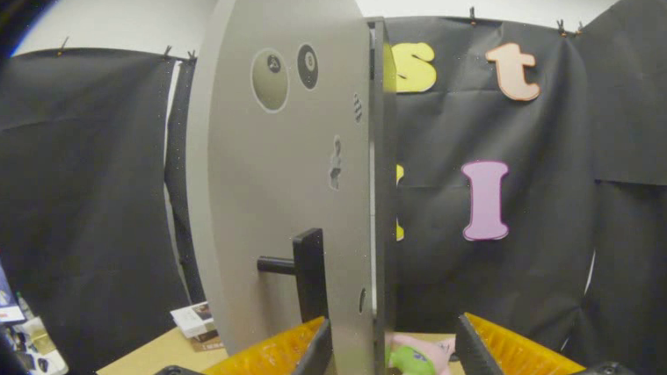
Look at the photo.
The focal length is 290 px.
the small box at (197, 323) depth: 30 in
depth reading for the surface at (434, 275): 39 in
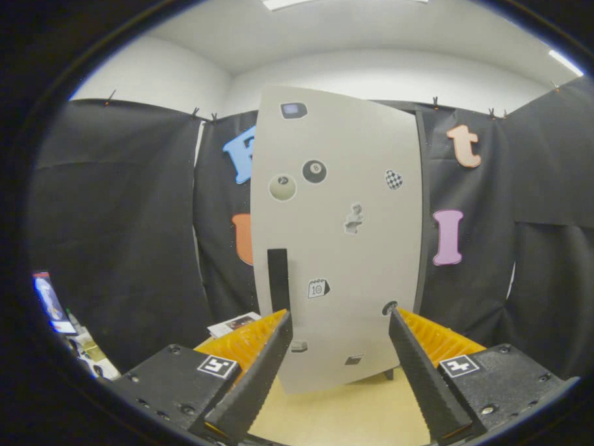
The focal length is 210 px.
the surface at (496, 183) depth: 30 in
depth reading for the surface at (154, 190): 40 in
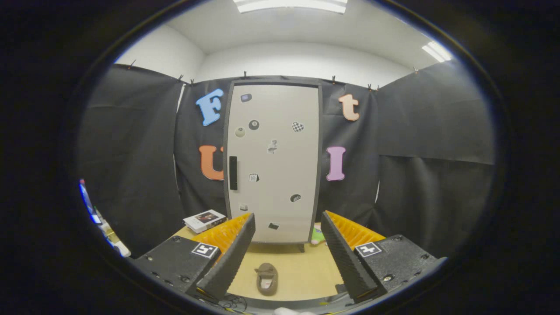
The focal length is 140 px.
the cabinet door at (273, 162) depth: 21 in
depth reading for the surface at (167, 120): 38 in
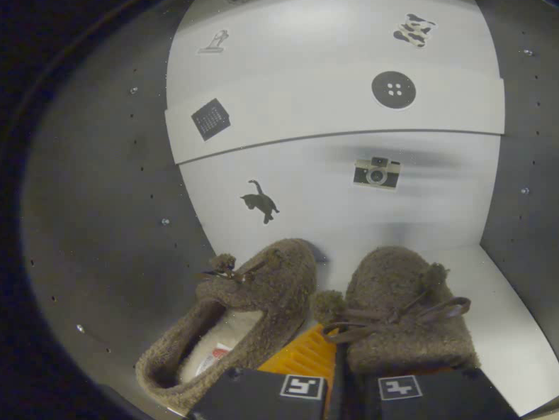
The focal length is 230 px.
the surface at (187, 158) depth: 9 in
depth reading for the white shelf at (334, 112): 7 in
